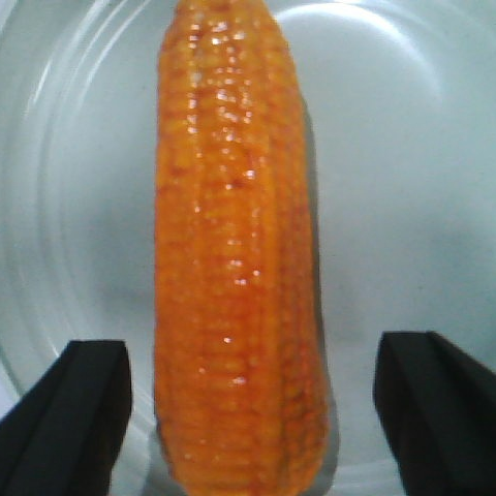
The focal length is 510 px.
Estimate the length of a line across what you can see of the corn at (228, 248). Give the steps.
True size ≈ 3.8 cm
Edges: (156, 248), (311, 248)
Size in the image = 311 - 156 = 155 px
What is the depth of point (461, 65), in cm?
13.5
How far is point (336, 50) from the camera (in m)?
0.14
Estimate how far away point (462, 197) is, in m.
0.14
